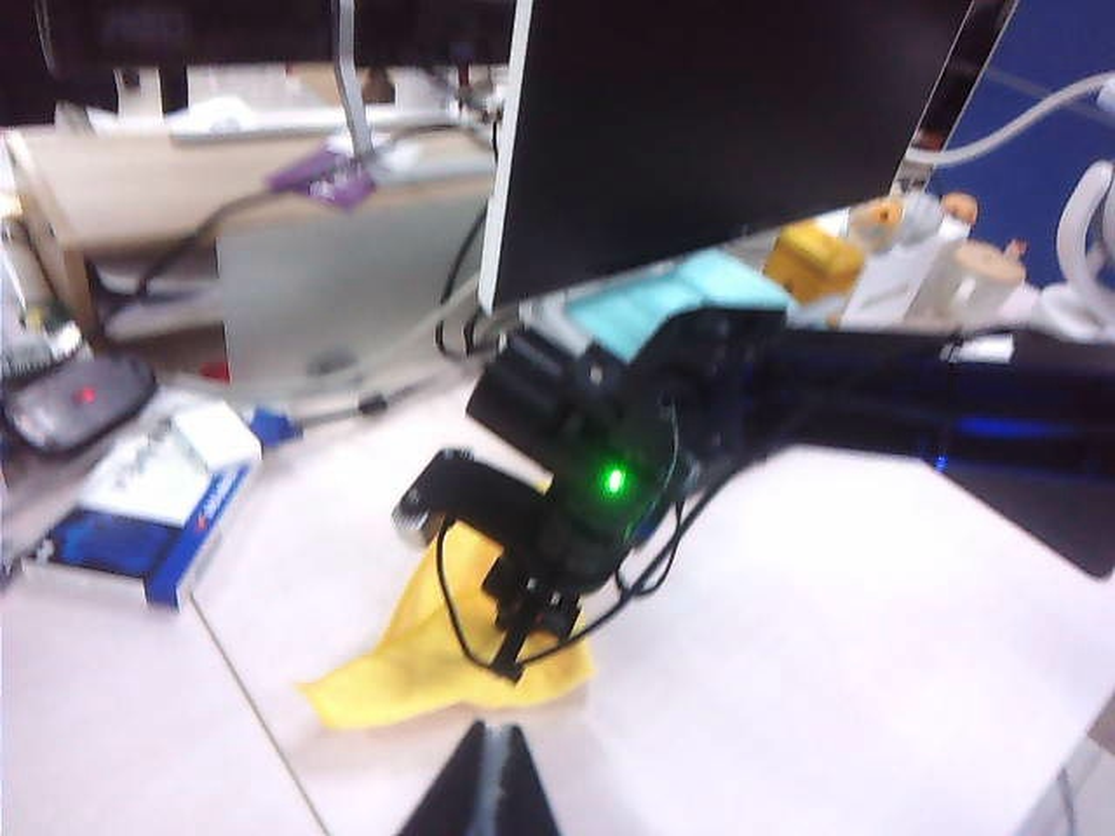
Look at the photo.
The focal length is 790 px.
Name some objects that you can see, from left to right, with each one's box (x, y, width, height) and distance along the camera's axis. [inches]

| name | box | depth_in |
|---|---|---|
| purple packet | [267, 148, 109, 63] | 28.0 |
| yellow cloth | [301, 524, 293, 206] | 19.2 |
| black computer monitor | [481, 0, 489, 307] | 20.4 |
| yellow box | [763, 221, 101, 82] | 32.9 |

